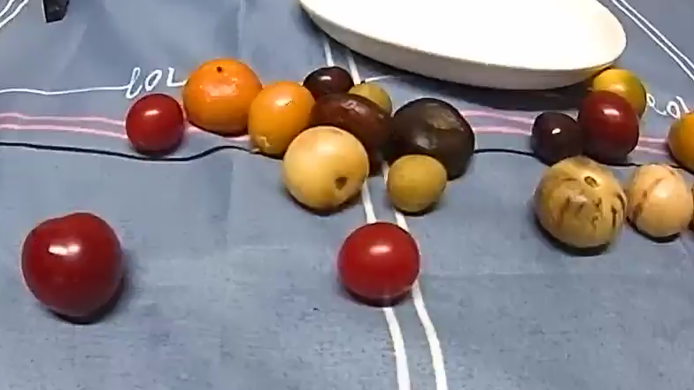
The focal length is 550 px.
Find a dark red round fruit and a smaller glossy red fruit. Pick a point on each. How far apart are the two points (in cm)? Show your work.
Dark red round fruit: at (71, 257), depth ≈ 19.3 cm
Smaller glossy red fruit: at (381, 261), depth ≈ 20.1 cm
Gap in the image plane ≈ 11.6 cm
Depth gap = 20.1 - 19.3 = 0.8 cm
Straight-line distance = sqrt(gap in the image plane^2 + depth gap^2) = sqrt(11.6^2 + 0.8^2) = 11.6 cm
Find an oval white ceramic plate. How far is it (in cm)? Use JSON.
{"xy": [444, 13], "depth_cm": 39.8}
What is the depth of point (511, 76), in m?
0.284
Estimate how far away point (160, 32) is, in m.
0.385
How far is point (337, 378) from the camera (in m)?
0.189
